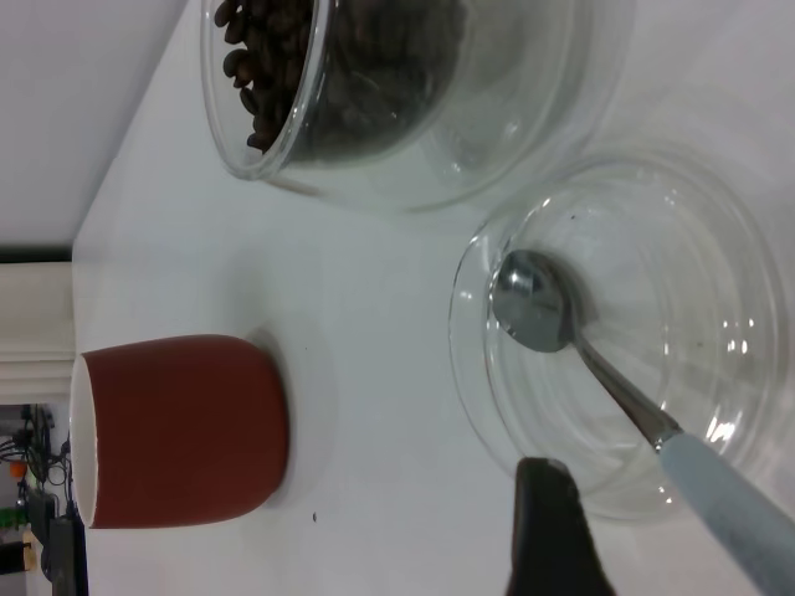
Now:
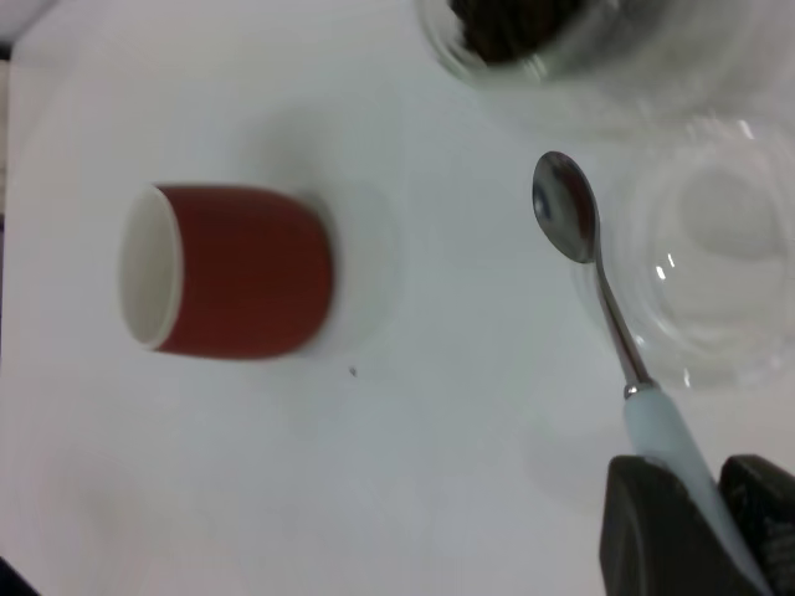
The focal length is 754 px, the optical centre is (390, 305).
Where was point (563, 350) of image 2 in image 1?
[479, 465]
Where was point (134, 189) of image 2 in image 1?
hidden
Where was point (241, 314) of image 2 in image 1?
[177, 476]
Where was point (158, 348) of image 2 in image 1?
[93, 527]
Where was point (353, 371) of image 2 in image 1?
[314, 517]
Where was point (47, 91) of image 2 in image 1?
[94, 281]
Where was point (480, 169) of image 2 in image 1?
[375, 271]
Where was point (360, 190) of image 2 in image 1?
[294, 318]
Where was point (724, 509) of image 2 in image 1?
on the gripper
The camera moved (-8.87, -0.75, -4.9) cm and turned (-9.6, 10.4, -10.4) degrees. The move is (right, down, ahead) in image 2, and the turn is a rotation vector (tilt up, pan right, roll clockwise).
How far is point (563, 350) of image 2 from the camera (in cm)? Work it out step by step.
Match in image 1: (479, 465)
Lens distortion: small
Without the rotation = (479, 465) rotated by (9.6, -10.4, 10.4) degrees = (323, 337)
Parallax in x = 323 - 563 = -240 px
Pixels from centre = 323 - 390 = -67 px
Depth = (focal length × move right - pixels from centre × move ahead) / parallax = (754 × (-8.87) - (-67) × (-4.9)) / (-240) = (-6687.98 - 328.3) / (-240) = -7016.28 / (-240) = 29.2 cm
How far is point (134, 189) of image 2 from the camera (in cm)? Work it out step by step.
Match in image 1: hidden, so can't triangulate
Depth ≈ 60.8 cm
